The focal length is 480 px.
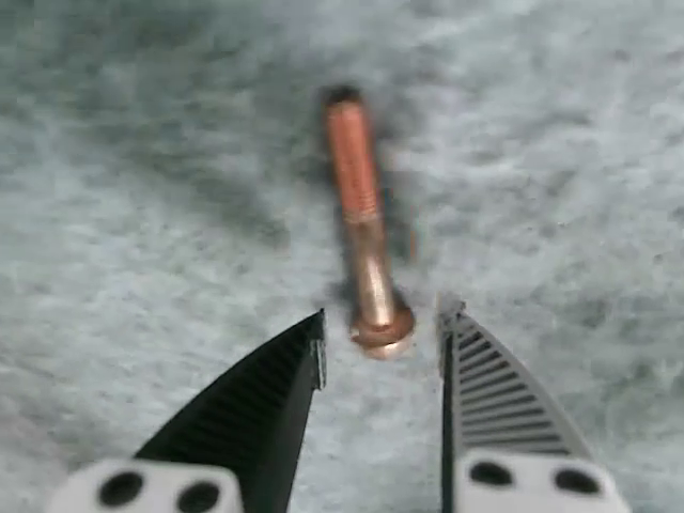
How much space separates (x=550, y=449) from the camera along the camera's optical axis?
0.083 m

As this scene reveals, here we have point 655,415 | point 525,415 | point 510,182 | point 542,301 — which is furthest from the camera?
point 655,415

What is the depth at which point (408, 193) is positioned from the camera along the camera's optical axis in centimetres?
12.3

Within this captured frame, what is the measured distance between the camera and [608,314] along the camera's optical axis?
0.142 metres

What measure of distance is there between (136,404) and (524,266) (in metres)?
0.154

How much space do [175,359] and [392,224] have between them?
0.313 ft

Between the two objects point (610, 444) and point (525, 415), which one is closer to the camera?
point (525, 415)

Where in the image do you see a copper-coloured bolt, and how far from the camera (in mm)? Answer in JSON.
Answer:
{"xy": [358, 204], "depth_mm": 123}

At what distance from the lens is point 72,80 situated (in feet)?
0.369

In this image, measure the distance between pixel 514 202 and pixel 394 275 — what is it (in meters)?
0.039

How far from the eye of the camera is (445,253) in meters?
0.134

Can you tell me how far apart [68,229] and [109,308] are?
3.1 cm

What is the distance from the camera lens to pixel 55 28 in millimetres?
105

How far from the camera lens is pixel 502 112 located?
108mm

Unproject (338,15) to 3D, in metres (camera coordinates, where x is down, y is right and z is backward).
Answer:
(-0.049, -0.001, -0.099)

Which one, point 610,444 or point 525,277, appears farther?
point 610,444

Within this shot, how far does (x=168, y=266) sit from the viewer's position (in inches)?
5.72

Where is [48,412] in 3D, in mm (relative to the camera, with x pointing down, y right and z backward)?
(64, -121, -199)
